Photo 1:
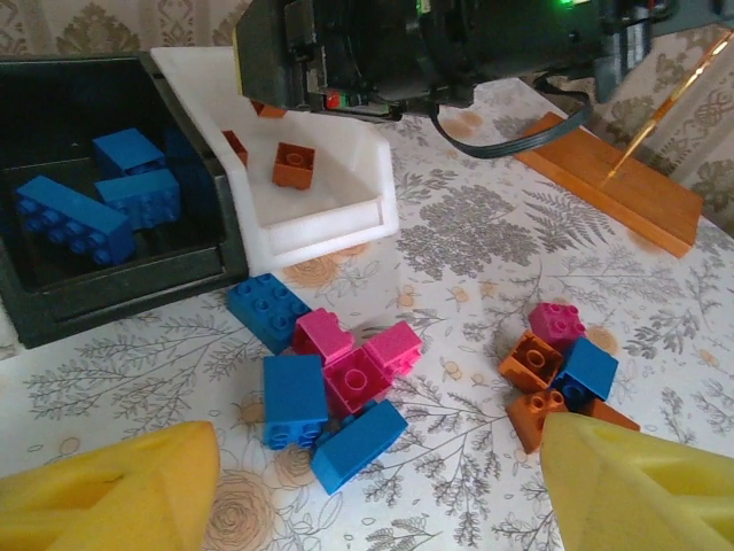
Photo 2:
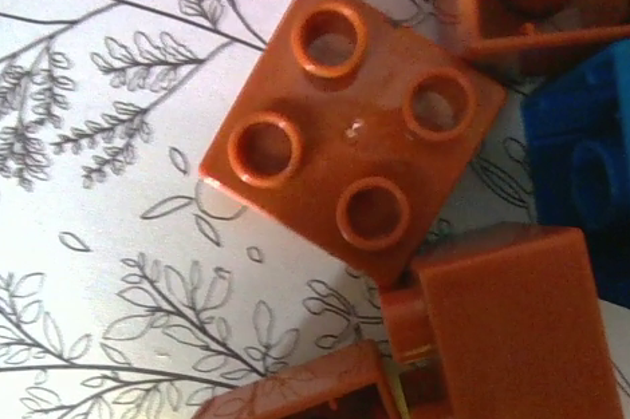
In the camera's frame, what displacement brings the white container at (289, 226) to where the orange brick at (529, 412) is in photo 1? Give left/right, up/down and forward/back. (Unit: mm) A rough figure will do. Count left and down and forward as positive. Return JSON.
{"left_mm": -152, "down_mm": 117, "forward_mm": -12}
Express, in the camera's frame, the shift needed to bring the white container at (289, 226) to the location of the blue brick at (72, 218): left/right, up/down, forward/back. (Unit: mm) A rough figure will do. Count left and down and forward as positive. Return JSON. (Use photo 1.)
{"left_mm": 126, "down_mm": -2, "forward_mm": -25}
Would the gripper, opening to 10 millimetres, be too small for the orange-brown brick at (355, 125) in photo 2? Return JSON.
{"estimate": true}
